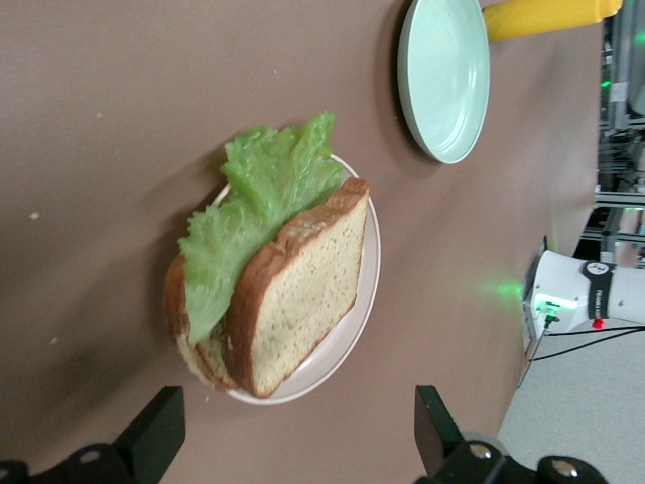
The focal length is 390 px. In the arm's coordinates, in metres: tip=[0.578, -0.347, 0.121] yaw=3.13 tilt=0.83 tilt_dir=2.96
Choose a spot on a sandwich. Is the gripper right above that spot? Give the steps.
Sandwich: pixel (297, 293)
Going straight down, the gripper lands at: (196, 334)
Offset right in the image: about 0.059 m
Offset up in the image: about 0.015 m
Image right, in the arm's axes = (cos(yaw), sin(yaw)) = (cos(3.13), sin(3.13)) = (-1.000, 0.012)
Image up, in the arm's axes = (-sin(yaw), cos(yaw)) = (-0.012, -1.000)
Move = offset right * image right + offset up * image up = 0.059 * (-1.000, 0.012) + 0.015 * (-0.012, -1.000) = (-0.059, -0.014) m
Target = tip + move = (0.578, -0.347) + (-0.059, -0.014) = (0.519, -0.361) m
Distance to move = sqrt((-0.059)^2 + (-0.014)^2) = 0.061 m
Lined up (within 0.02 m)? 0.061 >= 0.02, so no
